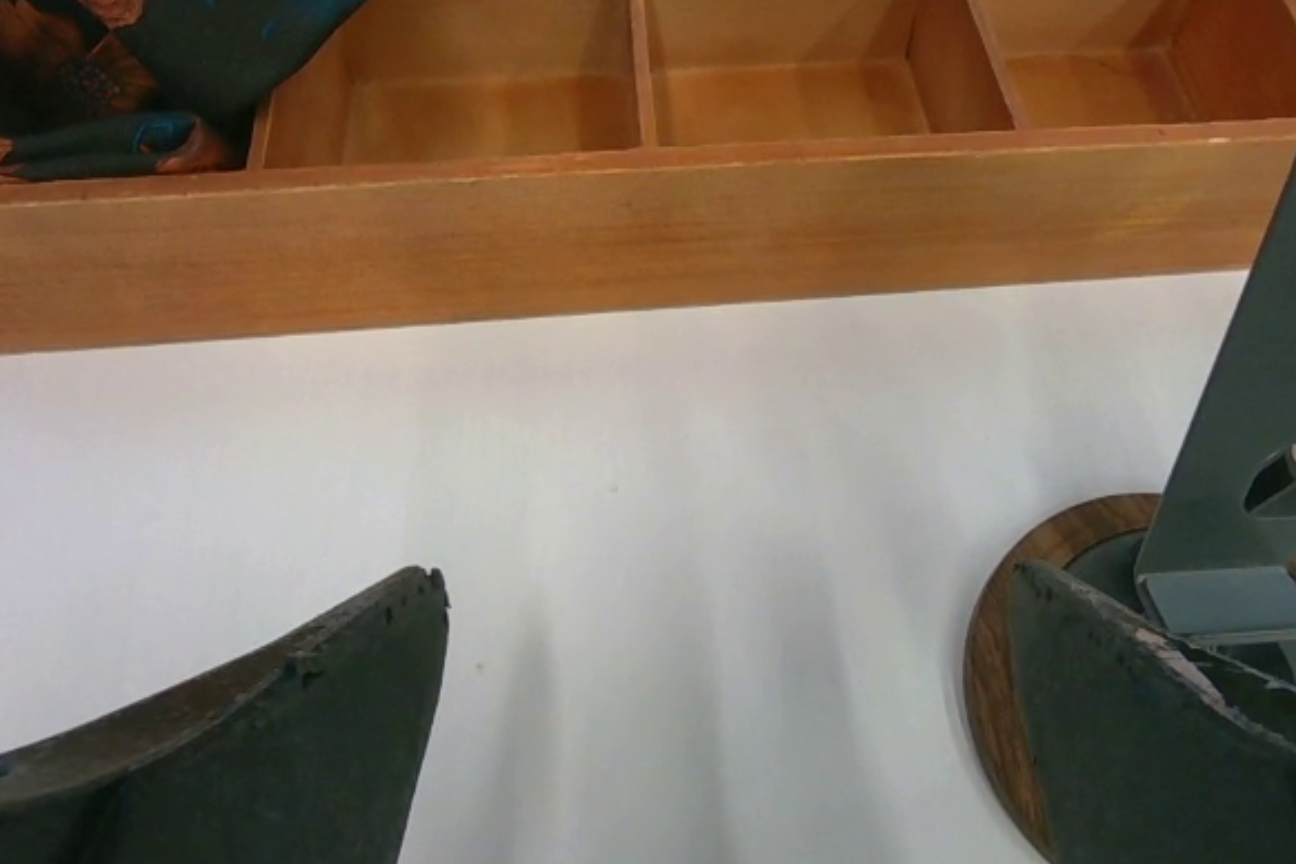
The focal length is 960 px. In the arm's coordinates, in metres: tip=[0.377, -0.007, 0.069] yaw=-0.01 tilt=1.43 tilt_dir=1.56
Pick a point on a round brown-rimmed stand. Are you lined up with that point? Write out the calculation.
Round brown-rimmed stand: at (1108, 518)
Spot straight below the gripper: (725, 703)
Offset right in the image ≈ 0.088 m
Offset up in the image ≈ 0.041 m
Image right, in the arm's axes = (cos(yaw), sin(yaw)) = (cos(-0.01), sin(-0.01)) = (1.000, -0.010)
Image up, in the arm's axes = (-sin(yaw), cos(yaw)) = (0.010, 1.000)
Move = offset right · image right + offset up · image up = 0.088 · (1.000, -0.010) + 0.041 · (0.010, 1.000) = (0.088, 0.040) m
Goal = tip + move = (0.377, -0.007) + (0.088, 0.040) = (0.465, 0.033) m
Distance to move = √(0.088² + 0.040²) = 0.097 m
Lined up (within 0.02 m)? 0.097 ≥ 0.02, so no
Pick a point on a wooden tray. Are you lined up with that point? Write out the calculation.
Wooden tray: at (636, 85)
Spot straight below the gripper: (725, 703)
Offset right in the image ≈ -0.020 m
Offset up in the image ≈ 0.125 m
Image right, in the arm's axes = (cos(yaw), sin(yaw)) = (cos(-0.01), sin(-0.01)) = (1.000, -0.010)
Image up, in the arm's axes = (-sin(yaw), cos(yaw)) = (0.010, 1.000)
Move = offset right · image right + offset up · image up = -0.020 · (1.000, -0.010) + 0.125 · (0.010, 1.000) = (-0.019, 0.125) m
Goal = tip + move = (0.377, -0.007) + (-0.019, 0.125) = (0.358, 0.118) m
Distance to move = √((-0.019)² + 0.125²) = 0.126 m
Lined up (within 0.02 m)? 0.126 ≥ 0.02, so no
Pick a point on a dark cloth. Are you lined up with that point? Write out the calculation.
Dark cloth: at (34, 54)
Spot straight below the gripper: (725, 703)
Offset right in the image ≈ -0.153 m
Offset up in the image ≈ 0.127 m
Image right, in the arm's axes = (cos(yaw), sin(yaw)) = (cos(-0.01), sin(-0.01)) = (1.000, -0.010)
Image up, in the arm's axes = (-sin(yaw), cos(yaw)) = (0.010, 1.000)
Move = offset right · image right + offset up · image up = -0.153 · (1.000, -0.010) + 0.127 · (0.010, 1.000) = (-0.152, 0.129) m
Goal = tip + move = (0.377, -0.007) + (-0.152, 0.129) = (0.225, 0.122) m
Distance to move = √((-0.152)² + 0.129²) = 0.199 m
Lined up (within 0.02 m)? 0.199 ≥ 0.02, so no
